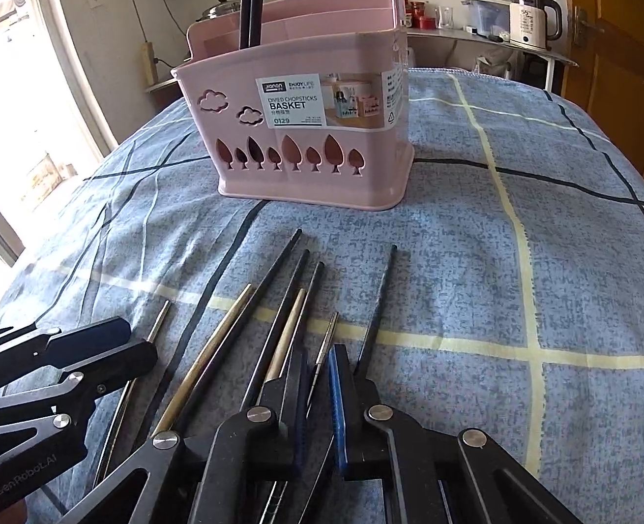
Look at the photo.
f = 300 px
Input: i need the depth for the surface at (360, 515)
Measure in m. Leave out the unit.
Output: 0.079
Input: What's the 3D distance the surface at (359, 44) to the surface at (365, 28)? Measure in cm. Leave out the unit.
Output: 4.4
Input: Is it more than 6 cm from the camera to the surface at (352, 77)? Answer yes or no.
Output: Yes
